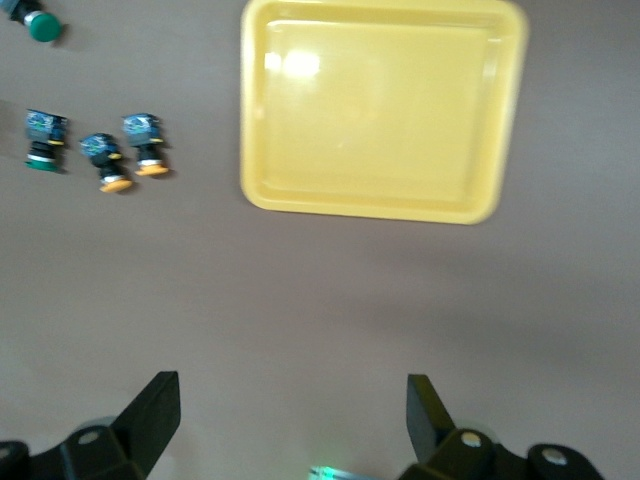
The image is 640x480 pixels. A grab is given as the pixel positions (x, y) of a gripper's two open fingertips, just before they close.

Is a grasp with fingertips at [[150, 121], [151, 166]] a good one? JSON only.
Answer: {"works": false, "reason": "too_narrow"}

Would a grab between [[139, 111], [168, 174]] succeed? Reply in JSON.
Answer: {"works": true}

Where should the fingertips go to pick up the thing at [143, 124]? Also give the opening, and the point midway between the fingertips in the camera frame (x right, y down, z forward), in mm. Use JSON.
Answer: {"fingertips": [[131, 148], [171, 140]], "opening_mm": 60, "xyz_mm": [-237, -134, 532]}

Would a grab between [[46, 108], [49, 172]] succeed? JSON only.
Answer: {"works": true}

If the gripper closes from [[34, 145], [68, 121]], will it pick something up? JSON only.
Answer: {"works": true}

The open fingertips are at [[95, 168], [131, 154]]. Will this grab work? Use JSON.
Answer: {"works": true}

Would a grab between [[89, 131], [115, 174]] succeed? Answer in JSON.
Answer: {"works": false, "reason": "finger_hits_object"}

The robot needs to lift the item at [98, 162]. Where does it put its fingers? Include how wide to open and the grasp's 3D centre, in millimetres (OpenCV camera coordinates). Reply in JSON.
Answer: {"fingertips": [[97, 176], [136, 158]], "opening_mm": 66, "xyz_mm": [-291, -105, 543]}

